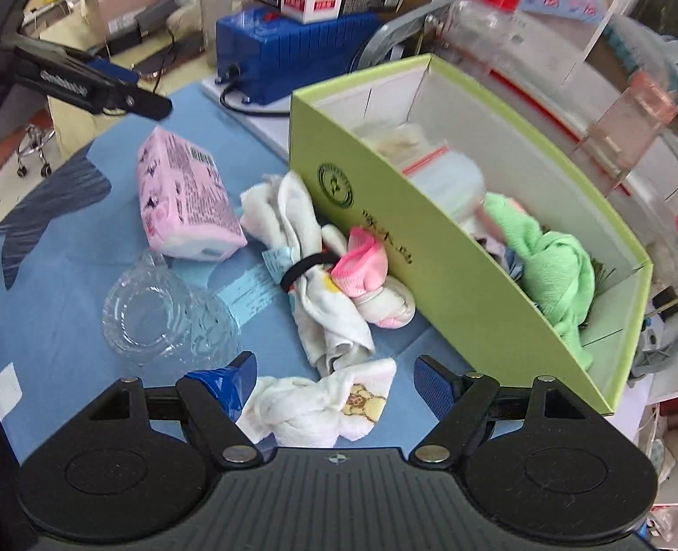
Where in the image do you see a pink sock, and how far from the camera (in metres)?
[363,264], 0.200 metres

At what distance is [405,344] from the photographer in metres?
0.232

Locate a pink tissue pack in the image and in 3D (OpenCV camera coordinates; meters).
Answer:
(182,202), at (-0.095, -0.045, 0.182)

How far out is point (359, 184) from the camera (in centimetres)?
19.5

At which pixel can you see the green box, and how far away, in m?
(425, 237), 0.179 m

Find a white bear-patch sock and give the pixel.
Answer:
(323, 409)

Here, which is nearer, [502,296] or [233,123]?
[502,296]

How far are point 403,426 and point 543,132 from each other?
349mm

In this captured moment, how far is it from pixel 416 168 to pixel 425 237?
9.4 centimetres

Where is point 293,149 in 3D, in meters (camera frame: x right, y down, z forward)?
(-0.033, -0.091, 0.225)

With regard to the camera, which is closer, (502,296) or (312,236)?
(502,296)

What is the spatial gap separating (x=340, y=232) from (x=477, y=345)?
0.126m

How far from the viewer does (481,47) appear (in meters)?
0.239

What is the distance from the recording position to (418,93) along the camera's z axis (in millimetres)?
277

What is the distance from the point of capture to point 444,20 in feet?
0.798

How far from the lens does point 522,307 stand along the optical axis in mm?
148

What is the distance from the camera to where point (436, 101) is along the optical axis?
0.881ft

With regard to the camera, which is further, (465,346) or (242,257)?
(242,257)

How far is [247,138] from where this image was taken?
0.978 feet

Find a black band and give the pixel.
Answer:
(302, 268)

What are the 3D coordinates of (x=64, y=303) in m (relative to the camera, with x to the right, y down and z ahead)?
(-0.232, 0.023, 0.205)

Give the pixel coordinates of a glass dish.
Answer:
[160,312]

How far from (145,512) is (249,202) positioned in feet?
0.720
